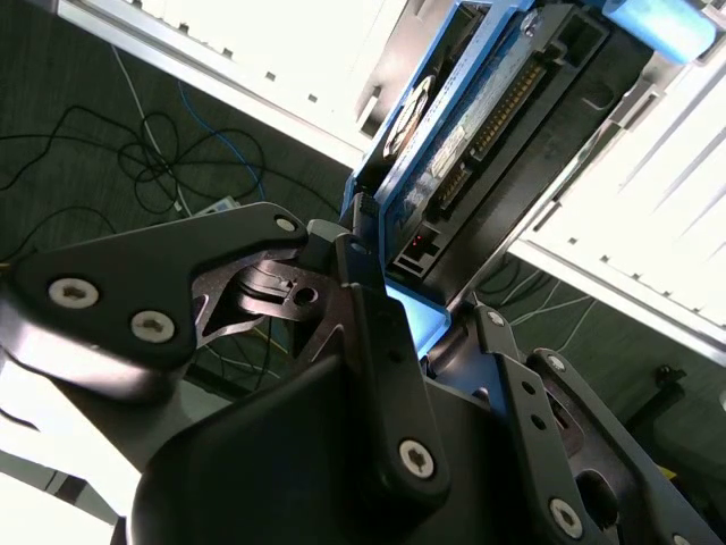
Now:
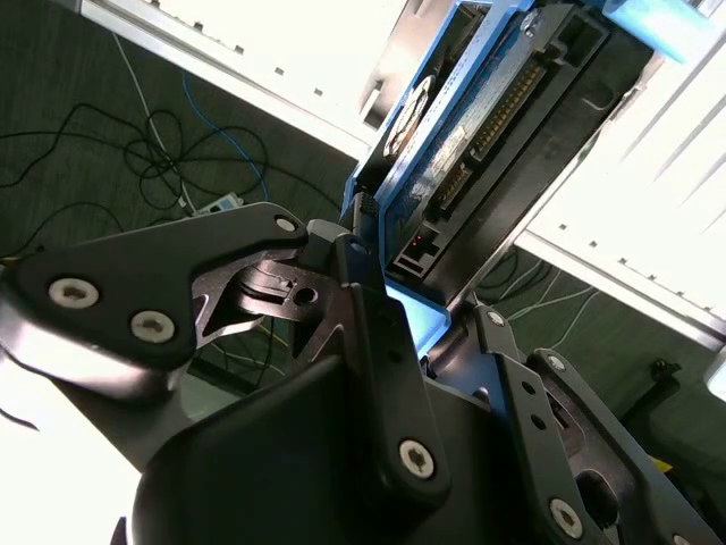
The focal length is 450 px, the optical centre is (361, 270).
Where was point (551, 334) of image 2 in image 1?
[554, 340]
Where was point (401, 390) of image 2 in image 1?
on the gripper
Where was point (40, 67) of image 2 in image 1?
[32, 68]
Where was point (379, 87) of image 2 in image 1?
[377, 94]
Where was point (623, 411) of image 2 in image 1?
[626, 417]
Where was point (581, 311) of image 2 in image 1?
[583, 318]
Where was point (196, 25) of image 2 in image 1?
[182, 27]
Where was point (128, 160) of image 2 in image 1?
[122, 163]
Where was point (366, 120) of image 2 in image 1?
[363, 129]
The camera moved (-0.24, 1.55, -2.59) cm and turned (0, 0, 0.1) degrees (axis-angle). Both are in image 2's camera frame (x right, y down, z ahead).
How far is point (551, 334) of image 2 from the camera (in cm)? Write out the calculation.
Same point in image 1: (554, 340)
Lens distortion: small
Corrected for the turn = (554, 340) rotated by (0, 0, -0.1) degrees = (554, 340)
Shift in y = 340 - 334 = 6 px, too small to triangulate
Depth by eye: about 155.3 cm
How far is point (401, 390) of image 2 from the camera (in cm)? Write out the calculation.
Same point in image 1: it moves with the camera, so can't triangulate
Depth by eye: about 7.8 cm
